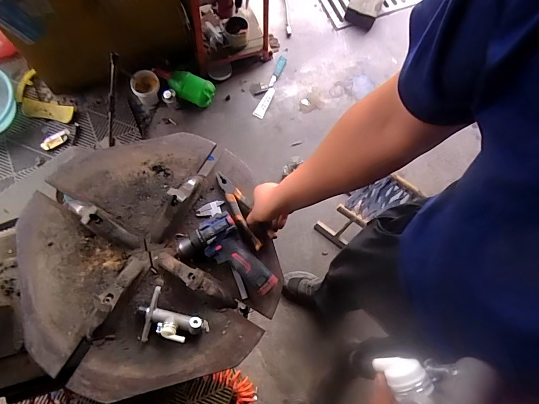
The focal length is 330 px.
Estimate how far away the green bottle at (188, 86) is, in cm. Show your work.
Edge pixels: (154, 70), (213, 98)
True size across the view ~ 29.7 cm
Size in the image = sqrt((213 - 154)**2 + (98 - 70)**2) = 65 px
Distance from the camera = focal length * true size / size in the image = 330 * 29.7 / 65 = 150.8 cm
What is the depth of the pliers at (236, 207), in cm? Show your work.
Edge pixels: (224, 175), (255, 251)
True size across the view ~ 18.1 cm
Size in the image = sqrt((255 - 224)**2 + (251 - 175)**2) = 82 px
Distance from the camera = focal length * true size / size in the image = 330 * 18.1 / 82 = 72.8 cm
